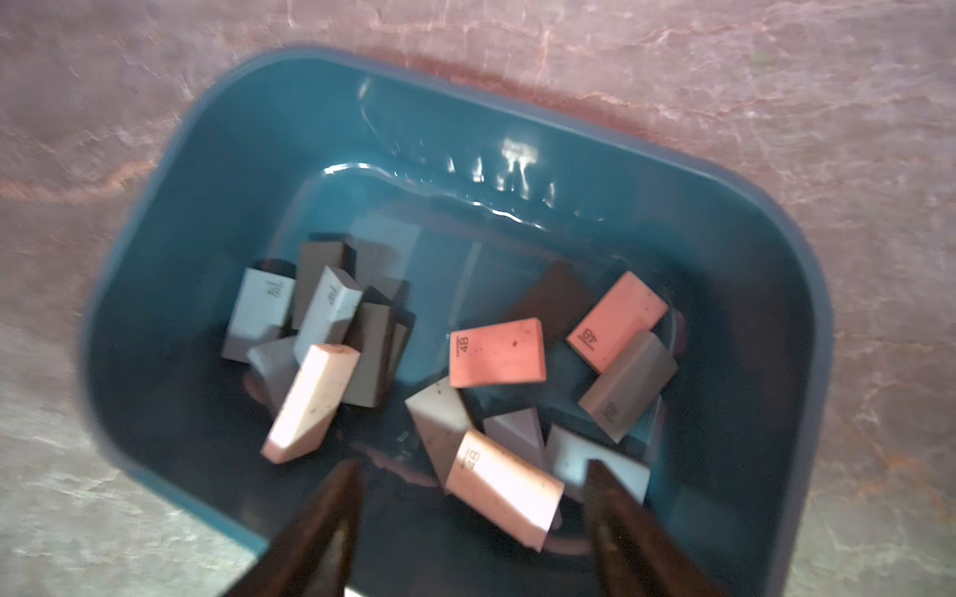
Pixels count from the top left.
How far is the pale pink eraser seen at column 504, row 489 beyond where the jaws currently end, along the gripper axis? about 2.7 centimeters
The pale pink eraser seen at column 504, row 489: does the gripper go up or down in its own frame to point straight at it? down
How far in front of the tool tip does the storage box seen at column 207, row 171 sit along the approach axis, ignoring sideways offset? about 9.0 centimeters
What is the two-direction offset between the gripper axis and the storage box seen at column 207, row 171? 11.7 centimeters left, 6.7 centimeters up
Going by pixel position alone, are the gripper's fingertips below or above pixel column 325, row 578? above
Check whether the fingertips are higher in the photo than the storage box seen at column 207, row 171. no
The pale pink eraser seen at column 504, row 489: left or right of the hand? right
